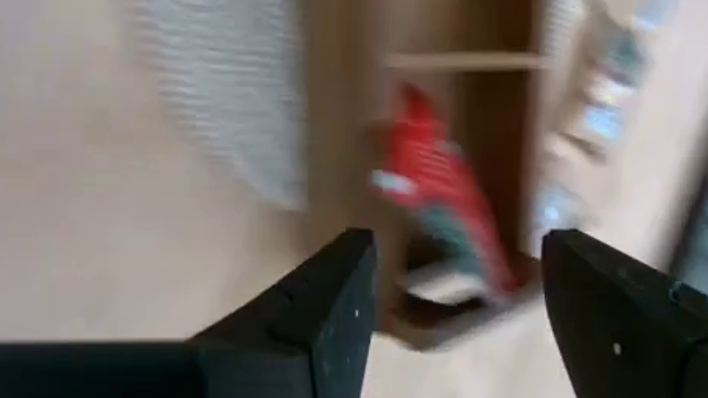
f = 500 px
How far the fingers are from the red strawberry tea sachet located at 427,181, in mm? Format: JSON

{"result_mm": 48}

